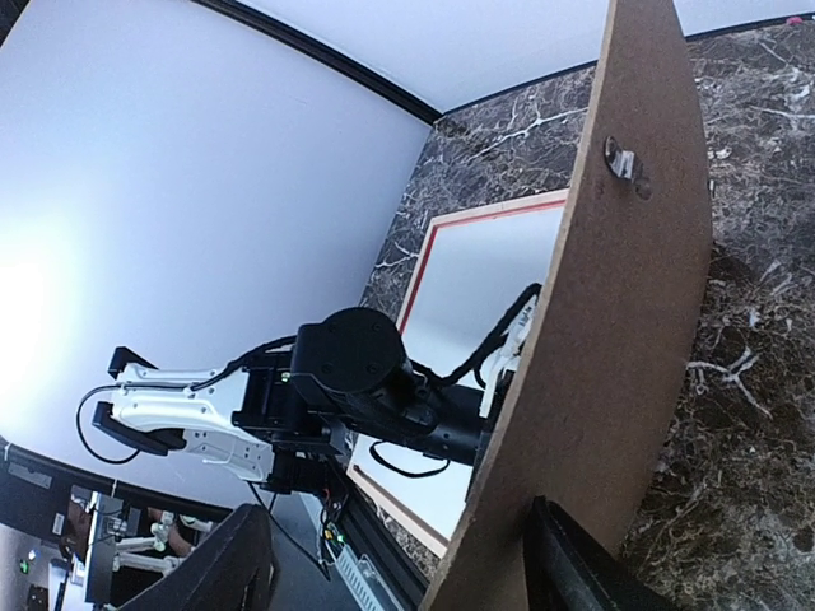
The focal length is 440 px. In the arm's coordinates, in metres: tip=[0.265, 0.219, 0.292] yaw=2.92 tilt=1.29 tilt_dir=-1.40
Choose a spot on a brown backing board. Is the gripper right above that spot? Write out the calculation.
Brown backing board: at (587, 413)
Where the gripper would land: (716, 520)
Gap right in the image ~ 0.028 m (as if seen from straight overhead; perspective puts the point's pixel left of the landing spot)
Gap up in the image ~ 0.031 m
Image right, in the arm's axes = (cos(yaw), sin(yaw)) = (cos(2.92), sin(2.92)) = (-0.976, 0.220)
Image up, in the arm's axes = (-sin(yaw), cos(yaw)) = (-0.220, -0.976)
Move = gap right * image right + gap up * image up = 0.028 * (-0.976, 0.220) + 0.031 * (-0.220, -0.976) = (-0.034, -0.024) m
New position = tip + move = (0.265, 0.219) + (-0.034, -0.024) = (0.231, 0.195) m
Length of the move = sqrt((-0.034)**2 + (-0.024)**2) = 0.042 m
Lined up (within 0.02 m)? 0.042 >= 0.02, so no
